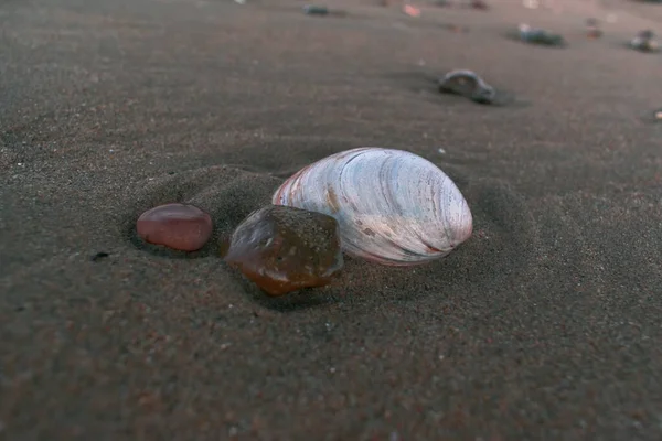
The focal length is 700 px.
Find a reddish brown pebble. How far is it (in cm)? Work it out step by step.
Location: (286, 249)
Edges: (228, 247), (340, 250)
Span in pixels = sqrt((340 - 228)**2 + (250 - 247)**2) = 112 px
Actual span ~ 3.7 cm
Depth = focal length * actual span / span in pixels = 700 * 3.7 / 112 = 23.1 cm
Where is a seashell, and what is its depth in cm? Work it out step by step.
Location: (384, 204)
Edges: (289, 178), (470, 228)
Span in pixels = sqrt((470 - 289)**2 + (228 - 178)**2) = 188 px
Actual span ~ 6.8 cm
Depth = focal length * actual span / span in pixels = 700 * 6.8 / 188 = 25.3 cm
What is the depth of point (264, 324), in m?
0.218
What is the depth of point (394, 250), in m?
0.249
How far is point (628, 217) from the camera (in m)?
0.299
